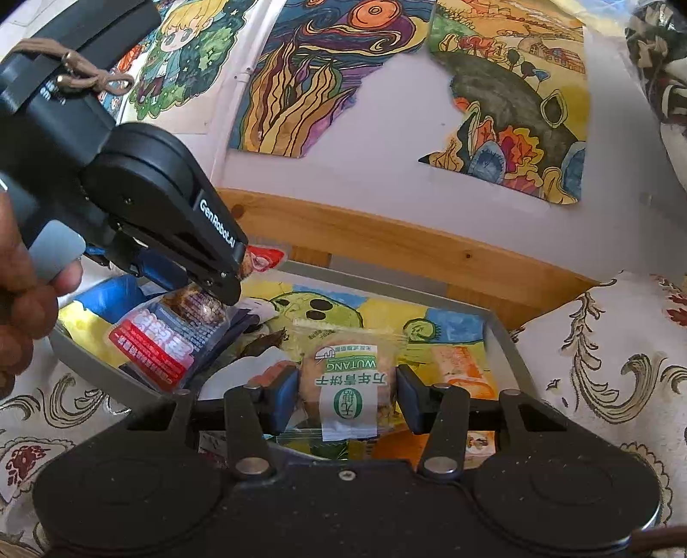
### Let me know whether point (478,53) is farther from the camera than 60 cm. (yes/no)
No

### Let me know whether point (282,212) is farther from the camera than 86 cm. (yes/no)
No

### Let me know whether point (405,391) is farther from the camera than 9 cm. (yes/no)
Yes

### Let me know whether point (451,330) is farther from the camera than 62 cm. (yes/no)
No

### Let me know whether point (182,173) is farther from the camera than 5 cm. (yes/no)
Yes

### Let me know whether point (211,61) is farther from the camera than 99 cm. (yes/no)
No

